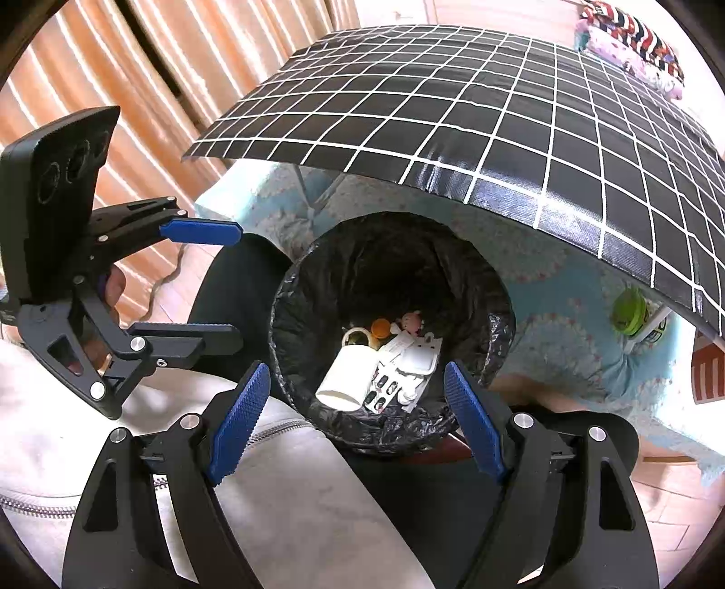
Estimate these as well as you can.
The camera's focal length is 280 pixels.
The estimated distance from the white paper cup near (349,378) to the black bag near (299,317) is 9.4 centimeters.
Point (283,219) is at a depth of 58.5 centimeters.
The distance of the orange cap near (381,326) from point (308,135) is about 28.1 centimeters.
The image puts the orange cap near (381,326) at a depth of 41.3 centimeters.
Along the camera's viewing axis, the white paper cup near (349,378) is 32.0 centimeters out.
